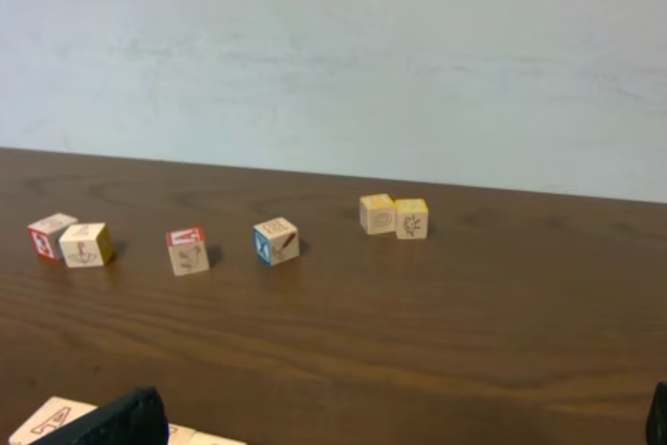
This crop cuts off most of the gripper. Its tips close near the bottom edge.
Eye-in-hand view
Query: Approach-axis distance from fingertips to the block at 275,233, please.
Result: 326 mm
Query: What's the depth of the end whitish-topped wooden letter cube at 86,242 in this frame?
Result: 418 mm
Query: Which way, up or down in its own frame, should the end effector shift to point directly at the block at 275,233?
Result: down
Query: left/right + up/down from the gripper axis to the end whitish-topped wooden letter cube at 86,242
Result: left 270 mm, down 99 mm
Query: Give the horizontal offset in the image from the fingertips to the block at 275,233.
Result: left 110 mm
